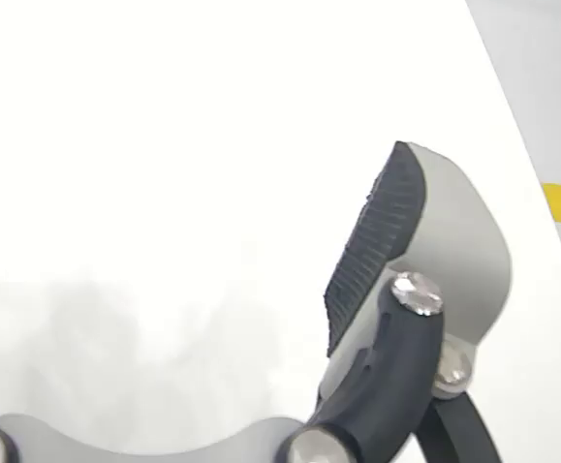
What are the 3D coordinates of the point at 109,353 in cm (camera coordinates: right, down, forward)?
(-6.4, 4.7, 17.7)

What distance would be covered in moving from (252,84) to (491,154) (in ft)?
0.445

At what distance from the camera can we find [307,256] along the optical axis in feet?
0.710

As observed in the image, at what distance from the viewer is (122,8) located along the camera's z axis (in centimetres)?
23.3

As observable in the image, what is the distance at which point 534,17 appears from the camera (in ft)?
5.108

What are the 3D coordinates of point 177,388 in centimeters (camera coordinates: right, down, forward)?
(-3.9, 5.8, 18.2)

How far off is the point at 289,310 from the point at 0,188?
0.131 metres

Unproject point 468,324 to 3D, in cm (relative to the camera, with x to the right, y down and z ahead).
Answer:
(3.1, 1.6, 9.4)

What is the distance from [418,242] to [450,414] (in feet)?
0.093

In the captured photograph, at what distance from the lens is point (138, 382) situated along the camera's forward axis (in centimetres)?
17.8

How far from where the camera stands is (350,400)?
0.245 feet

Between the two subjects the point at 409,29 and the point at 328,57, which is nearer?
the point at 328,57

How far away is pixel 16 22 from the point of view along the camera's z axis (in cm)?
20.8

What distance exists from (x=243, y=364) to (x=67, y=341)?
0.219ft

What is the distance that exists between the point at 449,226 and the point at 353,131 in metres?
0.166

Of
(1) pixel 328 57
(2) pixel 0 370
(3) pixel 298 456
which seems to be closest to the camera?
(3) pixel 298 456

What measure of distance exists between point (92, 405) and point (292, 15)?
0.228m

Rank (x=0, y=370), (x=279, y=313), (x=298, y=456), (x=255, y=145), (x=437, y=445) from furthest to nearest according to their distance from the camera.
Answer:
(x=255, y=145), (x=279, y=313), (x=0, y=370), (x=437, y=445), (x=298, y=456)

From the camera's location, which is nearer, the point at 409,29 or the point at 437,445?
the point at 437,445

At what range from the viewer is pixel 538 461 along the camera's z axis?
0.223m

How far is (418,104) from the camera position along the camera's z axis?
0.274 m

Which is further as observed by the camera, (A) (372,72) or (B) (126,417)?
(A) (372,72)

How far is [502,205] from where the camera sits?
0.266 metres
